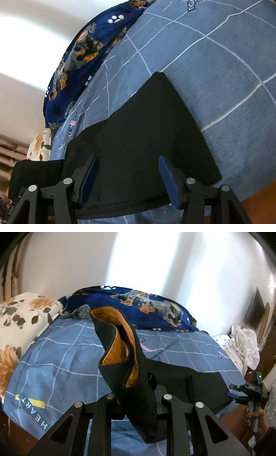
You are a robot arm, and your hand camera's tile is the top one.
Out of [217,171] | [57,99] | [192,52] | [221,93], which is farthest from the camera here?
[57,99]

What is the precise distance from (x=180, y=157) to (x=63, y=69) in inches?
22.92

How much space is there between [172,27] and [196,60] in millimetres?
137

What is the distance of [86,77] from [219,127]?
19.54 inches

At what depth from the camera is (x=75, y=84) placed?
19.01 inches

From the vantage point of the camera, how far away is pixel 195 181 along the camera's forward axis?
72mm

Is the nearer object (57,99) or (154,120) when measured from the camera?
(154,120)

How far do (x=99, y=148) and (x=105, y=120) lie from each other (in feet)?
0.190

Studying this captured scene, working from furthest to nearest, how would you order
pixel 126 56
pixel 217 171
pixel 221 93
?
pixel 126 56 > pixel 221 93 > pixel 217 171

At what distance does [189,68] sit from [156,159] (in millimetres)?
133

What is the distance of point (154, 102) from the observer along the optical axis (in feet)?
0.550

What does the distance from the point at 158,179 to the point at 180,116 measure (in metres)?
0.075

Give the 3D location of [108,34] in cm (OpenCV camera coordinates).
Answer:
(-11.0, -30.6, 41.6)

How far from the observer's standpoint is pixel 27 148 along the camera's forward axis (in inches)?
34.16

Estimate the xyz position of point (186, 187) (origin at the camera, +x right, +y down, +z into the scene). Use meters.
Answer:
(0.033, 0.049, 0.069)

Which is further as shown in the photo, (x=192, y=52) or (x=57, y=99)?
(x=57, y=99)

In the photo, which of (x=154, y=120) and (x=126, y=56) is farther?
(x=126, y=56)

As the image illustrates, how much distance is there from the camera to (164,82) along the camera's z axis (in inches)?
6.67

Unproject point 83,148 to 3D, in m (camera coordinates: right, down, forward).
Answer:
(-0.121, 0.081, 0.256)

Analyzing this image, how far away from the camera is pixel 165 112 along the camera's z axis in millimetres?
152

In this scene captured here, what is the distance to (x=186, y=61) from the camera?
175 mm

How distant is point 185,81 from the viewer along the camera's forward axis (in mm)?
165

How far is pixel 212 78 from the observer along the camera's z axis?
0.136 m
